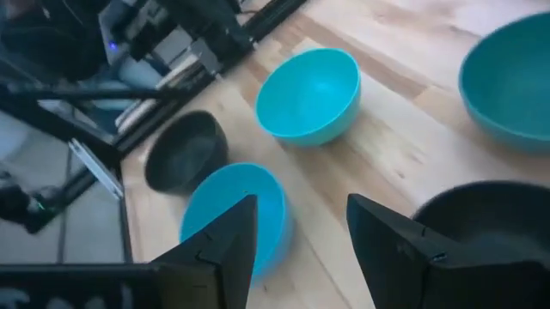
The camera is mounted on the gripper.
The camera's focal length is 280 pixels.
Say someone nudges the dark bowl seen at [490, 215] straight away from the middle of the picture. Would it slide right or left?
right

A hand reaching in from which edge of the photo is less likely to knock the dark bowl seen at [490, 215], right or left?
left

